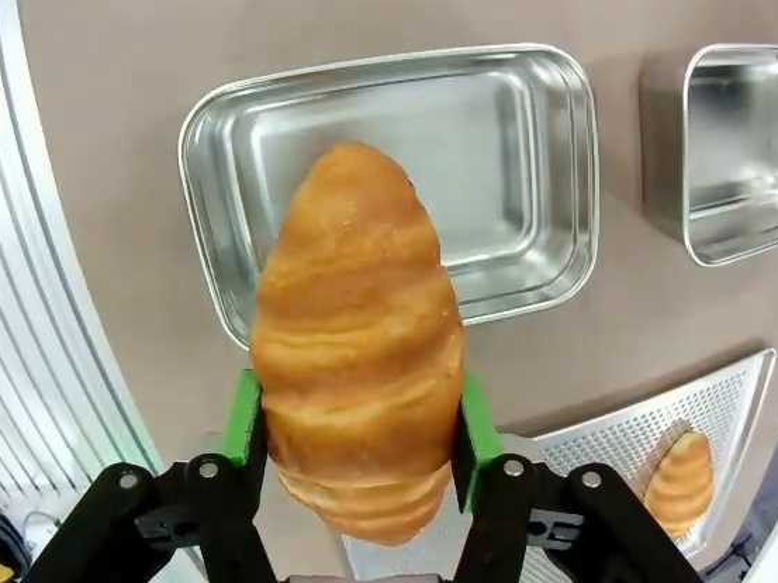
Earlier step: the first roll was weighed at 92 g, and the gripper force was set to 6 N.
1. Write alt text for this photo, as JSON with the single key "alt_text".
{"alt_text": "A robot gripper holds a golden-brown bread roll above a table with metal containers and a perforated tray holding another roll."}
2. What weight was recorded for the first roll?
92 g
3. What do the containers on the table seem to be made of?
They seem to be made of shiny metal, probably stainless steel.
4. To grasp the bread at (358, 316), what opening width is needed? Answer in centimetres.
5.2 cm.
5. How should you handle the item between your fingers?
Grip it gently to avoid squashing it.
